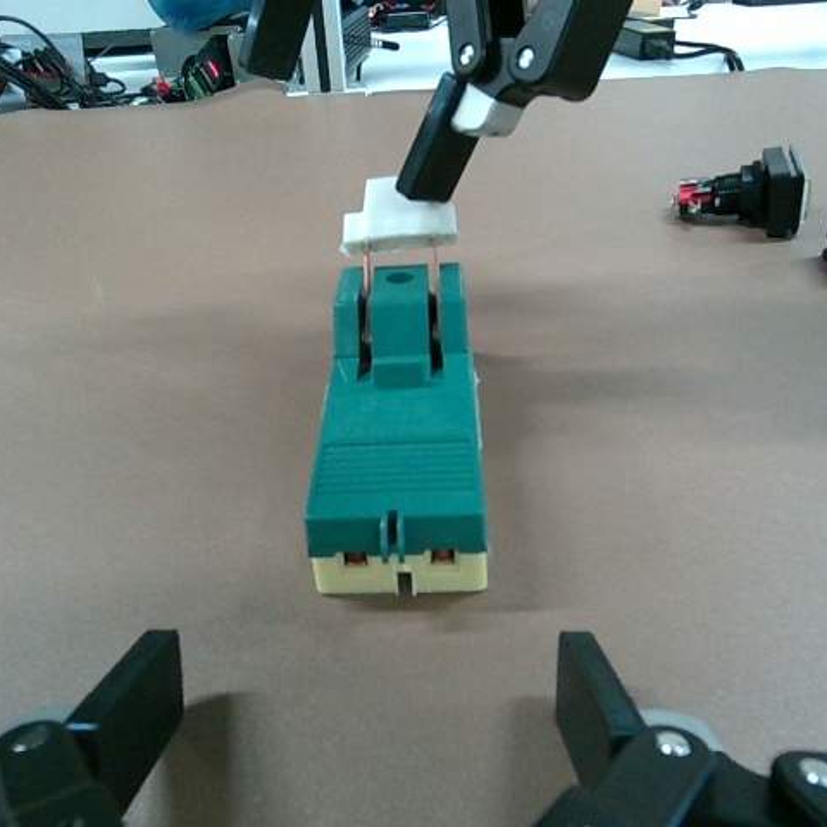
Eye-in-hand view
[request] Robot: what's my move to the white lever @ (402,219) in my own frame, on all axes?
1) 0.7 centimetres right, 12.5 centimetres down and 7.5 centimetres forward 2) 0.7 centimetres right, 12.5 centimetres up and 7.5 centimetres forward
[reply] 2) 0.7 centimetres right, 12.5 centimetres up and 7.5 centimetres forward
